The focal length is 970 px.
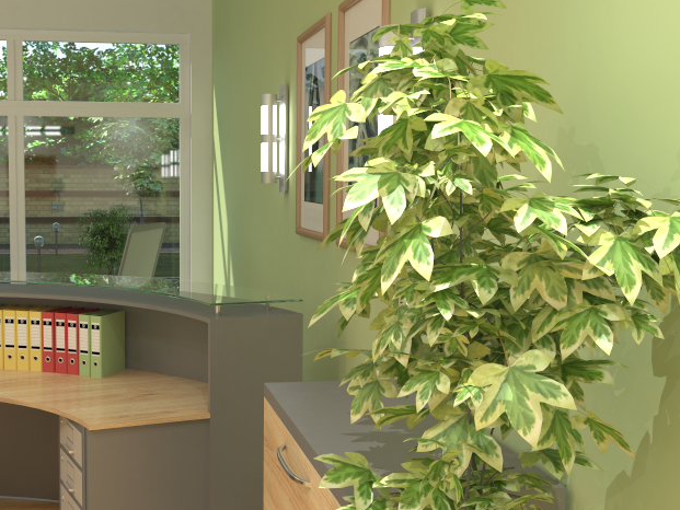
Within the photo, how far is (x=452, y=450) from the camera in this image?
5.06 feet

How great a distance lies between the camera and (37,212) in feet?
29.7

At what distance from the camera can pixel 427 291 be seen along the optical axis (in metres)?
1.46

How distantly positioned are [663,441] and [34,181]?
8118 millimetres

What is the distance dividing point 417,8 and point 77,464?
209 cm

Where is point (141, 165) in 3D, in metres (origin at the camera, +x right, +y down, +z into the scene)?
(-1.91, -0.86, 9.24)

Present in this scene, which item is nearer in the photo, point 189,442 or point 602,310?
point 602,310

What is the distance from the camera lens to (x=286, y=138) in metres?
5.26

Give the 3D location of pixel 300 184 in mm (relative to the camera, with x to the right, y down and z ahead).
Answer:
(-201, -357, 4913)

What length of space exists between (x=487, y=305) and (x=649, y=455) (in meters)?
0.45

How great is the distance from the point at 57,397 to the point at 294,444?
1728 millimetres

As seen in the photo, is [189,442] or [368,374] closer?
[368,374]

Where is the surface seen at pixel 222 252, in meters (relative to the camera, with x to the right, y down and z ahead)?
(-1.02, -0.02, 8.41)

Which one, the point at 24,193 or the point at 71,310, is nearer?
the point at 71,310

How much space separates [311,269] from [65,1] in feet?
17.6

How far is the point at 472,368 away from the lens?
152 centimetres

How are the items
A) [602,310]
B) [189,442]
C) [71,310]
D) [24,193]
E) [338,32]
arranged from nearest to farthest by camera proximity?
[602,310]
[189,442]
[338,32]
[71,310]
[24,193]

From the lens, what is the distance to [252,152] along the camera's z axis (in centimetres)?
660

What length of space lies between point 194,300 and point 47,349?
1.02m

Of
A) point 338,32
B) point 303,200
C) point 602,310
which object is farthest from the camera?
point 303,200

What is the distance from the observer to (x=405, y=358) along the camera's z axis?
1.57 m

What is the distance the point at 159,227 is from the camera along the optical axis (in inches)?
285

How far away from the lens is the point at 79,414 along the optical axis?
365 centimetres
